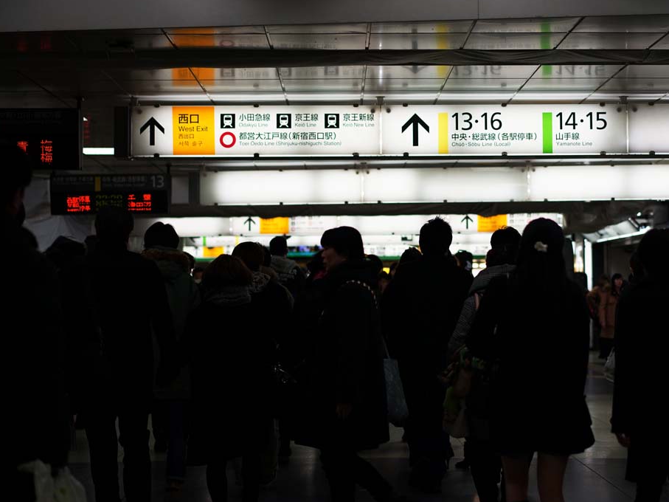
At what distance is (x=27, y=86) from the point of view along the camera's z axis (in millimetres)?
9493

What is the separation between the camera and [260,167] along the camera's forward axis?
44.4 feet

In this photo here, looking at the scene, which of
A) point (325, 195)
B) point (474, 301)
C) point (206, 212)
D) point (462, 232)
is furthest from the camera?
point (462, 232)

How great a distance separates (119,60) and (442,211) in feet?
34.9

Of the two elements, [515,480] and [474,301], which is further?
[474,301]

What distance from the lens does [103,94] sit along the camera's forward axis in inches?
386

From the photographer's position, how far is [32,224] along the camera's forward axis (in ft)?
47.4

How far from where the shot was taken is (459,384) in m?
4.72

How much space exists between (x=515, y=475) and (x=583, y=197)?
32.8 ft

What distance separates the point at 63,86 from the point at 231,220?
12.4 metres

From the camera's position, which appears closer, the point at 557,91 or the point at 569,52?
the point at 569,52

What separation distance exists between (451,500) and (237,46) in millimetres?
4230

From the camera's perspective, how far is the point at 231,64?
325 inches

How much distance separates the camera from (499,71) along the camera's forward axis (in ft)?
29.3

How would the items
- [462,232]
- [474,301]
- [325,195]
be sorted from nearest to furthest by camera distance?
[474,301], [325,195], [462,232]

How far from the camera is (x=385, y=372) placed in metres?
5.00

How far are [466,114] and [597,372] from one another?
8.04m

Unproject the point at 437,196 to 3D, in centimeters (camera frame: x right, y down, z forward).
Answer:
(155, -82, 1350)

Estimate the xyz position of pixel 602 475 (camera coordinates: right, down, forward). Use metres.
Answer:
(2.04, 1.70, 6.83)

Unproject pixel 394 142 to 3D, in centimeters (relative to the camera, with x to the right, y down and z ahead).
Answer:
(66, -117, 978)

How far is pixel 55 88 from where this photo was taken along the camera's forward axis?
957cm

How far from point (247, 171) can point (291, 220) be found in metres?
8.44

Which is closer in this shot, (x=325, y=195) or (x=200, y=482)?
(x=200, y=482)
